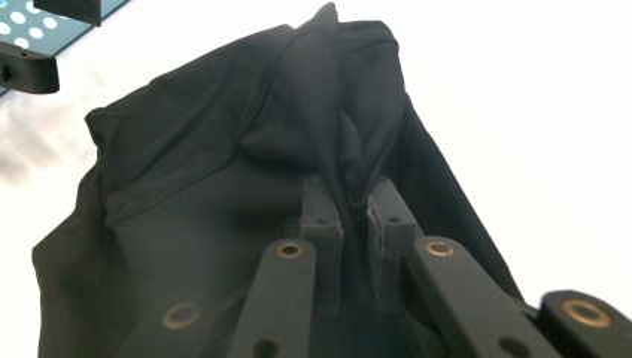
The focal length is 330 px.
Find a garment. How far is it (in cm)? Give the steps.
Position in the image: (286, 108)
Edge pixels: (40, 335), (432, 142)
Size in the image = √((432 − 40)² + (335 − 142)²) = 437 px
Real size ≈ 20.2 cm
Depth = focal length × real size / size in the image = 330 × 20.2 / 437 = 15.3 cm
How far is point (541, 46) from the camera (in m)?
0.176
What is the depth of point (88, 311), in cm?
15.1
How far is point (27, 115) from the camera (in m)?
0.273
